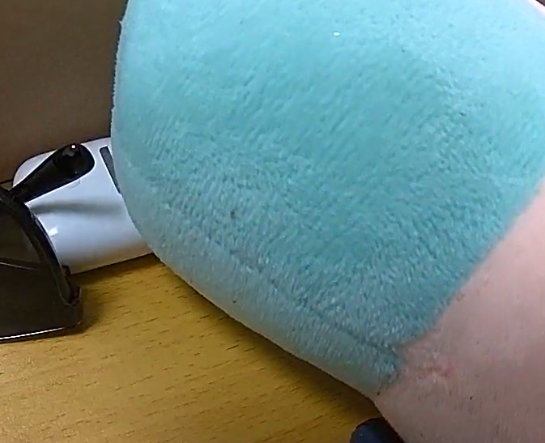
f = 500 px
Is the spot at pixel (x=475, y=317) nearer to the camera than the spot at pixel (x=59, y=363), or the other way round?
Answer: The spot at pixel (x=475, y=317).
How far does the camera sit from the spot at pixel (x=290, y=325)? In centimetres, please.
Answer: Approximately 9.2 cm.
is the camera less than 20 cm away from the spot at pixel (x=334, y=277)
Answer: Yes.
